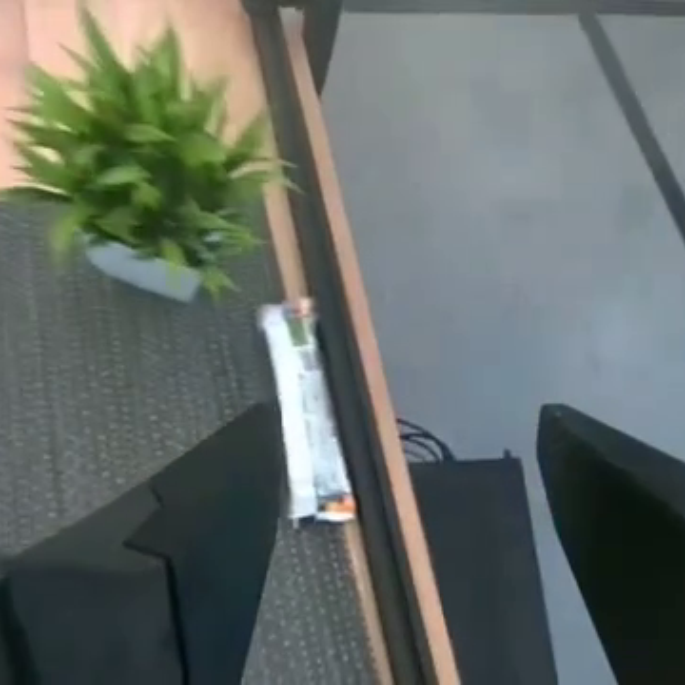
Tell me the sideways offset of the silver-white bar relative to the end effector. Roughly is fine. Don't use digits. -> left: four centimetres
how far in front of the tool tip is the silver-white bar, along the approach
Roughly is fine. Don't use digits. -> twenty-three centimetres
